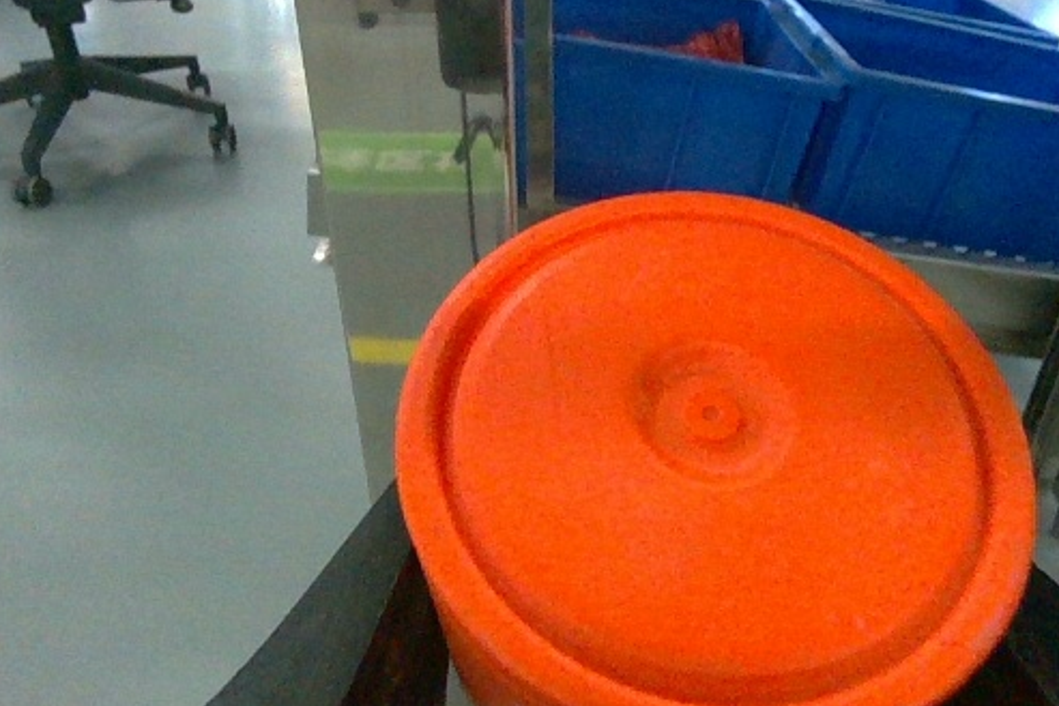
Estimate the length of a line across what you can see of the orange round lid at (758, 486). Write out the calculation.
Physical size: about 4.8 cm
Edges: (398, 486), (1034, 486)
Apparent size = 1034 - 398 = 636 px
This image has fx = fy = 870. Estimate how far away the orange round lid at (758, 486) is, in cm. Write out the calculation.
Depth = focal length * physical size / apparent size = 870 * 4.8 / 636 = 6.6 cm
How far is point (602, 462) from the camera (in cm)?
6.6
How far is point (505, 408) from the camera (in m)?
0.067
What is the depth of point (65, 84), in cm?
173.9
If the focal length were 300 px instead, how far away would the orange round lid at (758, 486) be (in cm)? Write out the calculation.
Depth = focal length * physical size / apparent size = 300 * 4.8 / 636 = 2.3 cm
